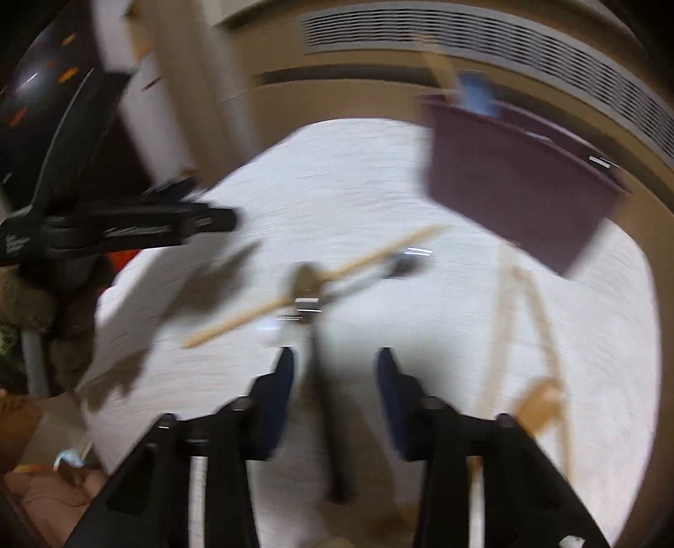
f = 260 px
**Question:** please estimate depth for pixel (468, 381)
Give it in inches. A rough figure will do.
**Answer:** 5 inches.

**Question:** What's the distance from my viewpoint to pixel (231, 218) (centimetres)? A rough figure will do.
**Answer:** 18 centimetres.

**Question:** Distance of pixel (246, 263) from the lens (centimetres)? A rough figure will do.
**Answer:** 22 centimetres.

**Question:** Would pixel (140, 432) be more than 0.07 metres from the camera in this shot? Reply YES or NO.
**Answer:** YES.

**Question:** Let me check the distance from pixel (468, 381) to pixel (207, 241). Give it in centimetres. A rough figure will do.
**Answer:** 26 centimetres.

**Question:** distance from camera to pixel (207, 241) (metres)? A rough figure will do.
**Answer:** 0.24 metres.

